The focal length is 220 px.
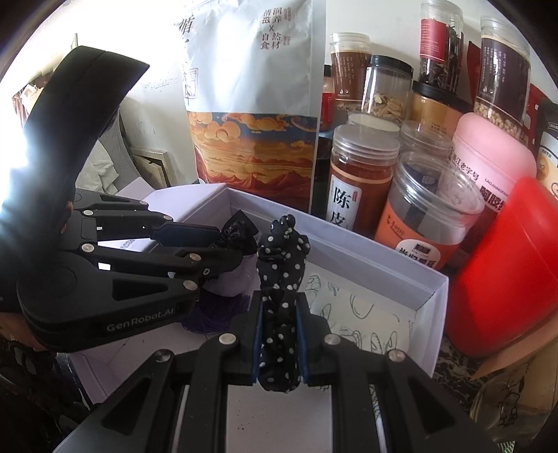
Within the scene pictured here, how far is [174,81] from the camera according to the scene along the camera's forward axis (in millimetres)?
429

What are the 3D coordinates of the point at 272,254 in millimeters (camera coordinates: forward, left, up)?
(121, 3, -8)

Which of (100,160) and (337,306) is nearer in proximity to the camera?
(337,306)

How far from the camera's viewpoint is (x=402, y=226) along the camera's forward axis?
149 millimetres

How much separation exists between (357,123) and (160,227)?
0.657 ft

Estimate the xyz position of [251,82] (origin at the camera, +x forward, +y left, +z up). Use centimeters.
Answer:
(13.6, 2.0, 12.7)

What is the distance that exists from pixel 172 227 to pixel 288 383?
0.124m

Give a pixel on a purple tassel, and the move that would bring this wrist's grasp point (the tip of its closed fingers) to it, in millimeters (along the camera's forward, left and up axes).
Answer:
(217, 313), offset (33, 49, -23)

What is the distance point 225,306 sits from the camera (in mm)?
168

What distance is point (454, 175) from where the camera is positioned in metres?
0.134

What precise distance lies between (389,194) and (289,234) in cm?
10.1

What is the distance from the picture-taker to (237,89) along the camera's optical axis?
145 mm

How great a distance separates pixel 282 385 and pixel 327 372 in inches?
1.45

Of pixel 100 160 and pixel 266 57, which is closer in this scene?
pixel 266 57

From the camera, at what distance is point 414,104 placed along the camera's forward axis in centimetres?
18.2

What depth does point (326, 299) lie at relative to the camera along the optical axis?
13.8 cm

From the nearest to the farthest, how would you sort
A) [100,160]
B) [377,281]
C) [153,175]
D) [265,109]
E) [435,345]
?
[435,345] → [265,109] → [377,281] → [100,160] → [153,175]

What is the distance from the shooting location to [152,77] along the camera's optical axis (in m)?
0.456

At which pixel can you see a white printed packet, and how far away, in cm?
(362, 314), 12.4 cm
